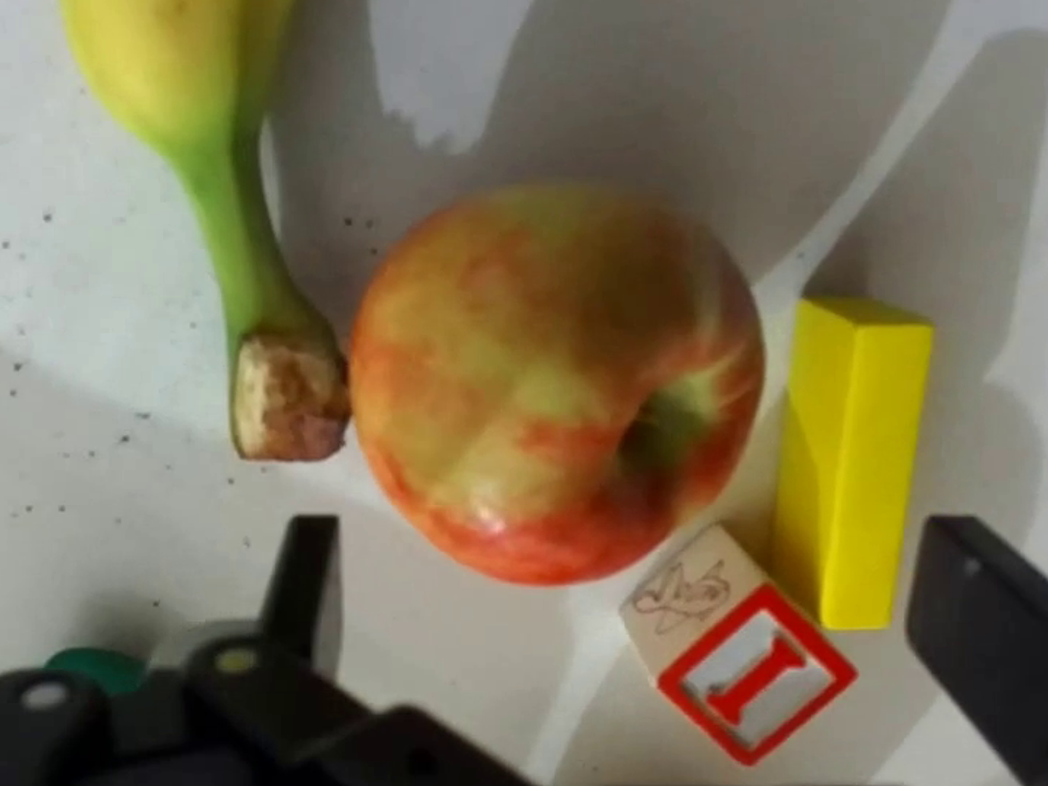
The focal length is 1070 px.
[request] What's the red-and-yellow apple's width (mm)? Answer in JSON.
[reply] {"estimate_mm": 67}
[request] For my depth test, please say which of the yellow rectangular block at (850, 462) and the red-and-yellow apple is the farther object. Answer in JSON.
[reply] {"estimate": "yellow rectangular block"}
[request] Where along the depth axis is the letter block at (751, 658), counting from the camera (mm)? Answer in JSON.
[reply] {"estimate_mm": 209}
